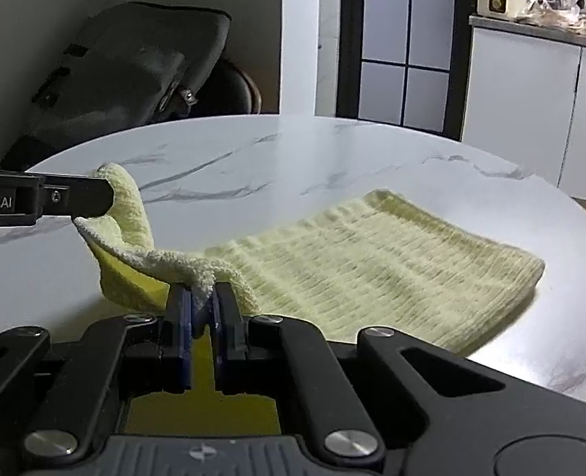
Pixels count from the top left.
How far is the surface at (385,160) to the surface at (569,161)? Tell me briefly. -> I'd say 1.814 meters.
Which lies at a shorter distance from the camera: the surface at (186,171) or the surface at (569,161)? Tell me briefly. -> The surface at (186,171), I think.
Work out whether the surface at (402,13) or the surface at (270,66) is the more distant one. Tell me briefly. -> Probably the surface at (402,13).
